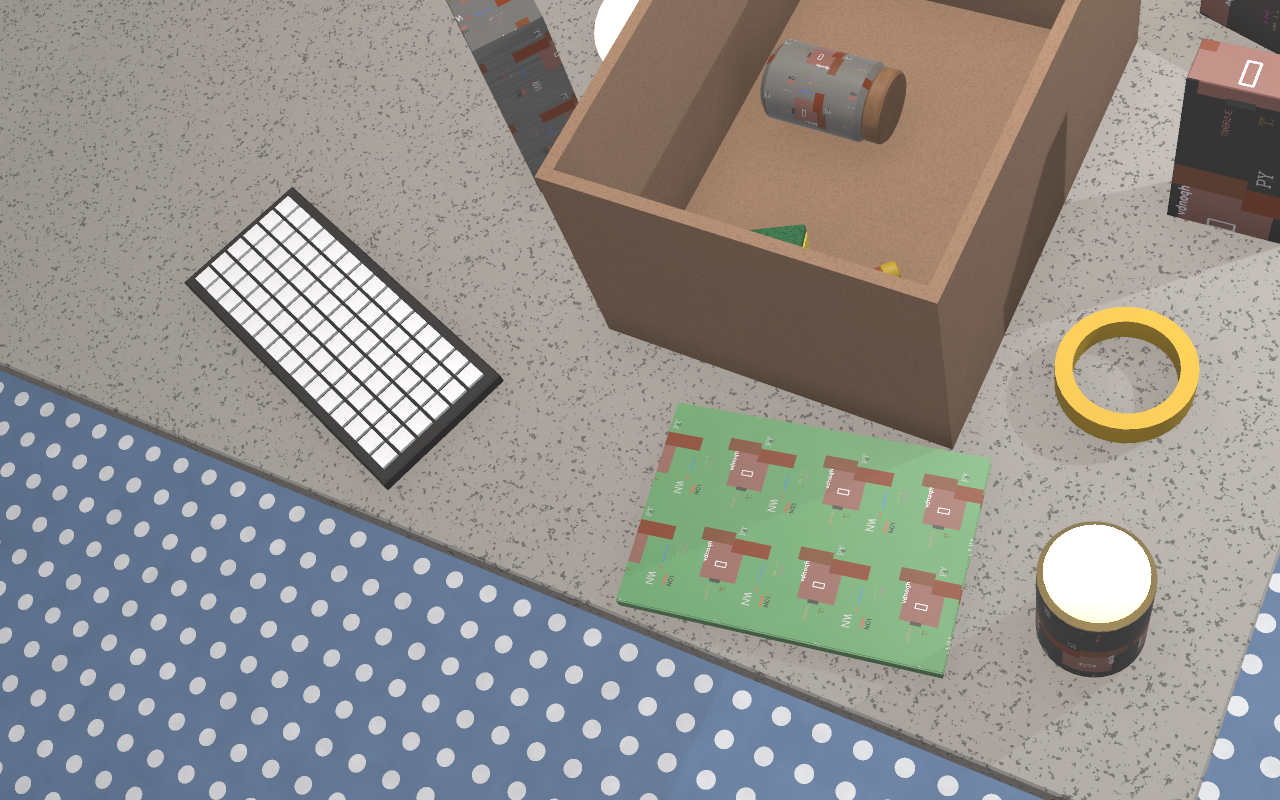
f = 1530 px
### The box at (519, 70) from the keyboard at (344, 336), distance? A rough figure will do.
My estimate is 1 ft.

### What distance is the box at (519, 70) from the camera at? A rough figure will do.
The depth is 4 ft.

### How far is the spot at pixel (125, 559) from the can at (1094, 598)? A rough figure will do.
The distance is about 5 ft.

